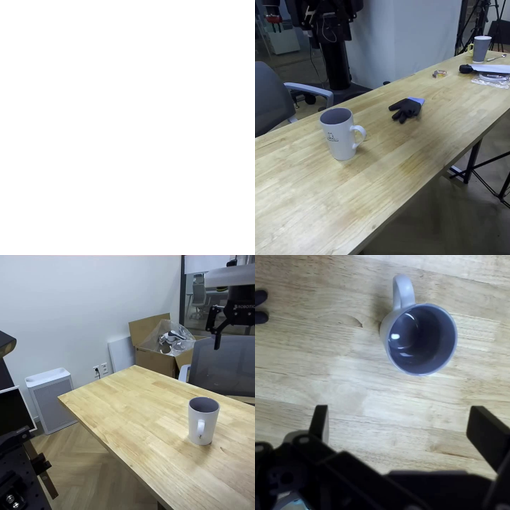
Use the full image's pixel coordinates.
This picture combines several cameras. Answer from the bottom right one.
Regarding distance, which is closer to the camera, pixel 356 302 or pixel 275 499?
pixel 275 499

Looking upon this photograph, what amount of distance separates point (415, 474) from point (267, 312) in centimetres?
38.5

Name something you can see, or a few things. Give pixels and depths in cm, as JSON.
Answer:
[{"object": "cup", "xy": [422, 340], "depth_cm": 41.5}]

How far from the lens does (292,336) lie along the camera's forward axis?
41.3cm

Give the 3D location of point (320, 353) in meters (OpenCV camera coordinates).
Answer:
(-0.104, -0.049, 0.427)

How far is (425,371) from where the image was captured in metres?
0.326

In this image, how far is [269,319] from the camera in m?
0.400

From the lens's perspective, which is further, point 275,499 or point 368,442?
point 368,442

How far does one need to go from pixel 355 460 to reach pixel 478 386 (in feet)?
1.401

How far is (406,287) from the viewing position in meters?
0.312

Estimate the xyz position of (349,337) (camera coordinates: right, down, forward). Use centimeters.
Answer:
(-5.5, -7.3, 42.5)

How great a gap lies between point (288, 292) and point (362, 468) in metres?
0.374

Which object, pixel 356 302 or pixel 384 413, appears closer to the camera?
pixel 356 302

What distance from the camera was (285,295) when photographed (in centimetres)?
39.2

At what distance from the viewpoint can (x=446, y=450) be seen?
20.21 inches

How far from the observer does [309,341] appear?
0.418 m

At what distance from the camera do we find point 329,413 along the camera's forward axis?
0.462 metres

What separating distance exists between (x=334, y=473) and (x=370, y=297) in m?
0.364
